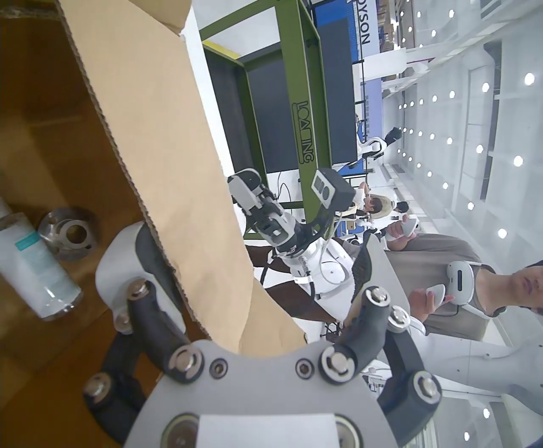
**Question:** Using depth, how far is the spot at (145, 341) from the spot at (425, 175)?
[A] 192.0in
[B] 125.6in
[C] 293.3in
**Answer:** [C]

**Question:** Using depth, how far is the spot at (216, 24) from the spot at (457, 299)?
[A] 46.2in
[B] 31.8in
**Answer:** [A]

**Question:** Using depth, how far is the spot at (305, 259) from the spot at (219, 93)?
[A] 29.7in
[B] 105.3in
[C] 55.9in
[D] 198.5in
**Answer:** [A]

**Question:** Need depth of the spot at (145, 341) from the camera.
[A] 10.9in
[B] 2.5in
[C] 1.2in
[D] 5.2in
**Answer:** [B]

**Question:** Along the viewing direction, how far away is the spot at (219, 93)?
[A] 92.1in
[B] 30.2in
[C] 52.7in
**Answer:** [B]

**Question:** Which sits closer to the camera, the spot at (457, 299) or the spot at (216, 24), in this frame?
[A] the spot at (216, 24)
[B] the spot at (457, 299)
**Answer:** [A]

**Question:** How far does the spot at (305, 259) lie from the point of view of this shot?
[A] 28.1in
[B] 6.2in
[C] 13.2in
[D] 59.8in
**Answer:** [C]

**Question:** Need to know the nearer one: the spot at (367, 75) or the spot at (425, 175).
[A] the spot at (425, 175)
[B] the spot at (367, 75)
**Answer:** [B]

